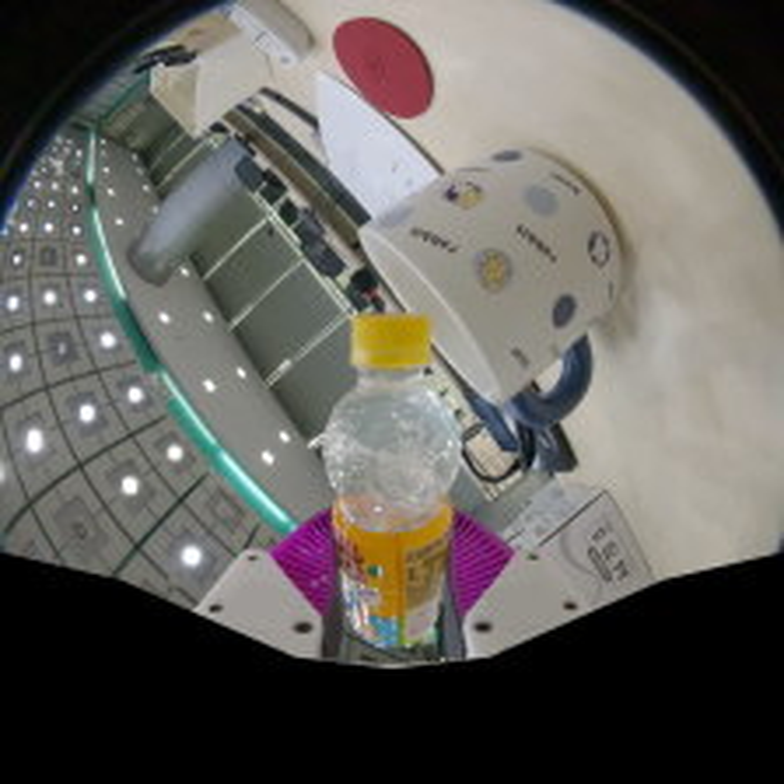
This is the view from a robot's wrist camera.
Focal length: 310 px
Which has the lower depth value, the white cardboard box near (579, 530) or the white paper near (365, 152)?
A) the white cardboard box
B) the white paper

B

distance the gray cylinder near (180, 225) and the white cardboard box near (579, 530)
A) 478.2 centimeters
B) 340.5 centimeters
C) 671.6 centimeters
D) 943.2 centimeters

A

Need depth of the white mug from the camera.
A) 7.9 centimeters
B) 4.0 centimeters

A

